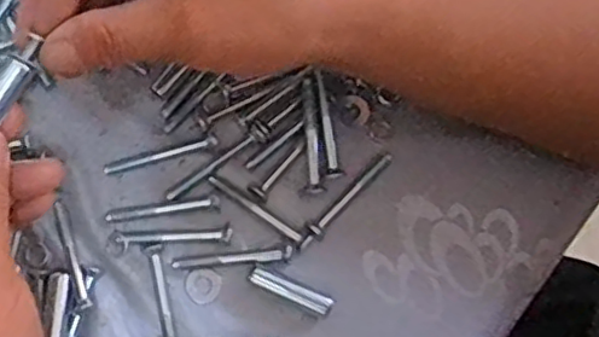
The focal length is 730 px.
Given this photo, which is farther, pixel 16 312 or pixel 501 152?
pixel 501 152

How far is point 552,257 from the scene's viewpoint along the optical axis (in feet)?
1.269

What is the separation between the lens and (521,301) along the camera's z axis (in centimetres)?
38.0

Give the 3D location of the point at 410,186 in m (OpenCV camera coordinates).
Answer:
(0.052, 0.008, 0.378)

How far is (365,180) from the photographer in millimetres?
371

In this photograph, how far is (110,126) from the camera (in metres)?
0.359

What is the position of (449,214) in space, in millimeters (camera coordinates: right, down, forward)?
(71, 21, 379)

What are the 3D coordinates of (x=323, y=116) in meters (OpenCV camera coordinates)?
(0.010, -0.025, 0.362)

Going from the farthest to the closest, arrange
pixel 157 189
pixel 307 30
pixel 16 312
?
1. pixel 157 189
2. pixel 307 30
3. pixel 16 312

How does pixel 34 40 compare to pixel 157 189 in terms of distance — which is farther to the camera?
pixel 157 189

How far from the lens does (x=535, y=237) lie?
38.8 cm

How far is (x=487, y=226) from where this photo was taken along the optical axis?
38.2 cm

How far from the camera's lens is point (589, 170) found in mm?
385

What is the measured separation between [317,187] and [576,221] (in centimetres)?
12.6

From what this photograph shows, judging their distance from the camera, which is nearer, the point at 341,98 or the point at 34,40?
the point at 34,40

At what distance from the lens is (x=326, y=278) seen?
1.190 ft

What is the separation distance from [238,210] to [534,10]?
15.9 cm

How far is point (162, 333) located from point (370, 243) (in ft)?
0.354

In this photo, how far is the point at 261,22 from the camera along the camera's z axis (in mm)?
284

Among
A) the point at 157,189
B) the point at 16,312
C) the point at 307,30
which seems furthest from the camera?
the point at 157,189

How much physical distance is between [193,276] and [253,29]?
5.03 inches

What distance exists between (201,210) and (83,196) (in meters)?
0.058

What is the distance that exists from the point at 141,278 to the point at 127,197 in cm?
4.0
